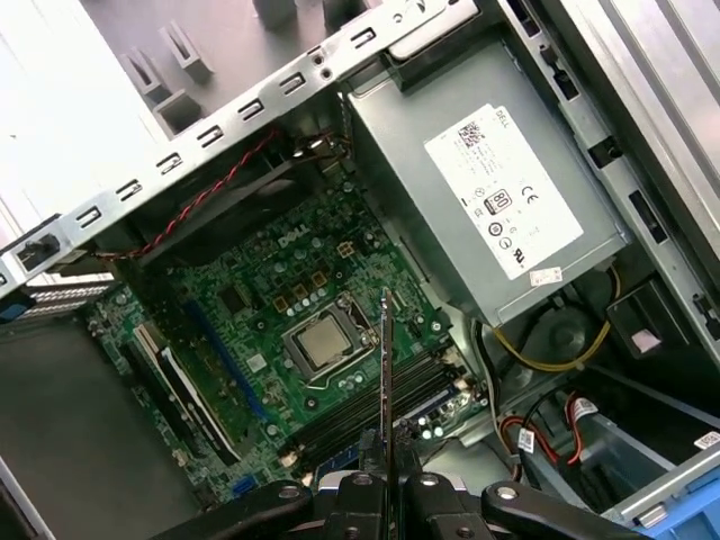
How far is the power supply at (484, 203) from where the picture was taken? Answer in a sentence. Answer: The power supply at (484, 203) has a depth from the camera of 0.214 meters.
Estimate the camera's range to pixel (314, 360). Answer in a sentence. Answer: Pixel (314, 360) lies at roughly 0.355 meters from the camera.
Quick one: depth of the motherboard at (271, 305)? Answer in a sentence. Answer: As far as I can tell, the motherboard at (271, 305) is 0.358 meters from the camera.
